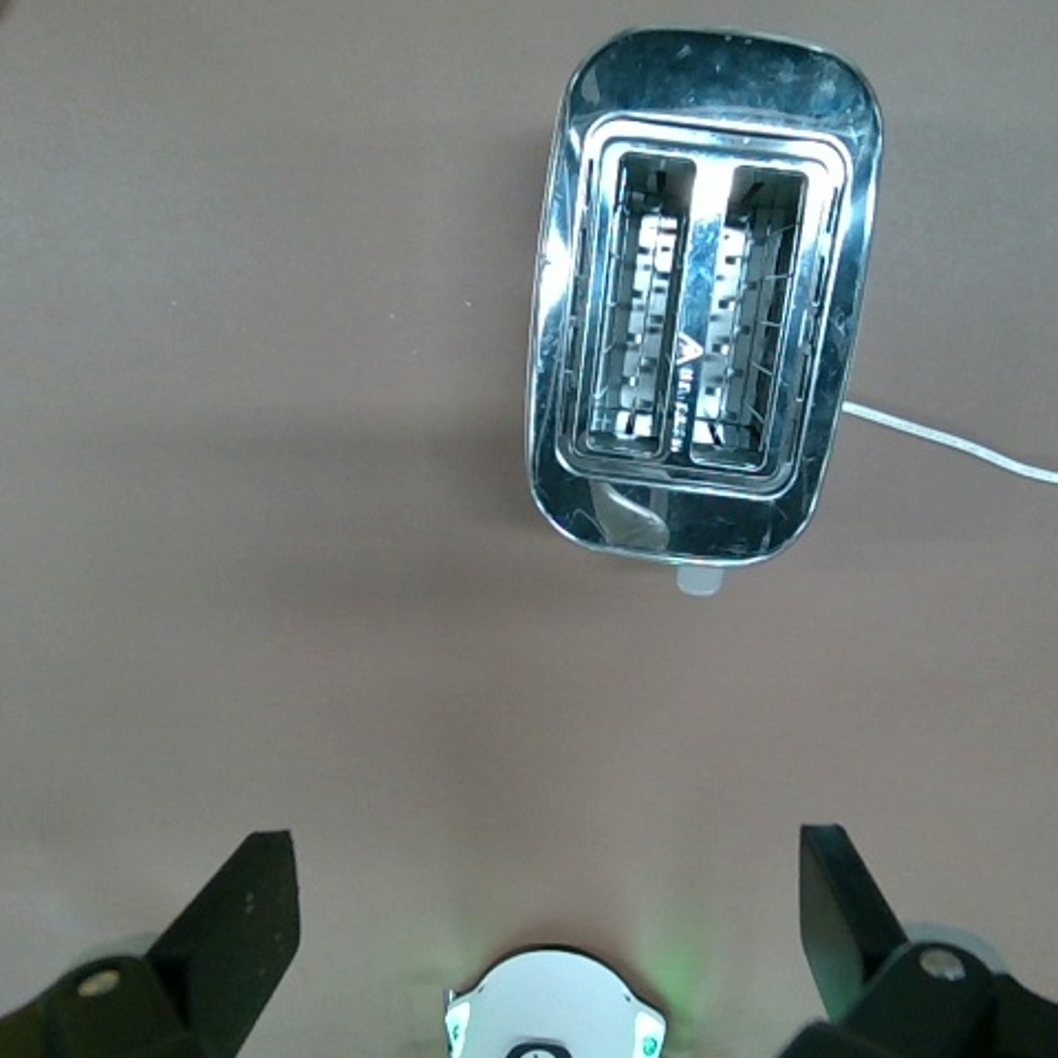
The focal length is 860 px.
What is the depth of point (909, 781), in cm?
65.4
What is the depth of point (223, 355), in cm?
60.3
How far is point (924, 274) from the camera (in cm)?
55.9
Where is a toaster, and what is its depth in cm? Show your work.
Pixel: (702, 298)
Edges: (536, 277), (858, 317)
Size in the image = √((858 − 536)² + (317 − 277)²) = 324 px
Real size ≈ 15.3 cm
Distance = focal length × real size / size in the image = 860 × 15.3 / 324 = 40.6 cm
